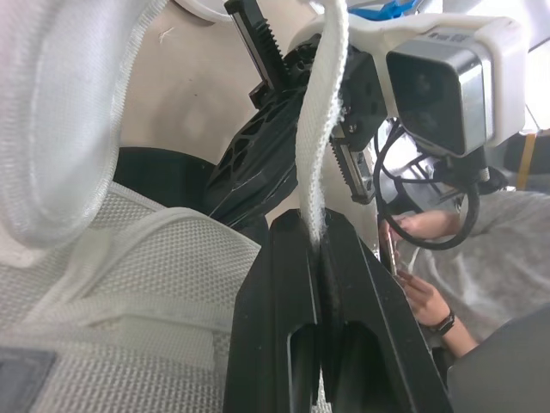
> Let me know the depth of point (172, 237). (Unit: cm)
approx. 10 cm
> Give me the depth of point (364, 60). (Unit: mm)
approx. 150 mm
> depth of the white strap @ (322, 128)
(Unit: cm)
approx. 8 cm
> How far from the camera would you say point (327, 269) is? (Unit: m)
approx. 0.07 m
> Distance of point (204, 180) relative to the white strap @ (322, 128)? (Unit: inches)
approx. 3 in
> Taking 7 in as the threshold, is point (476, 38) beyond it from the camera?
no
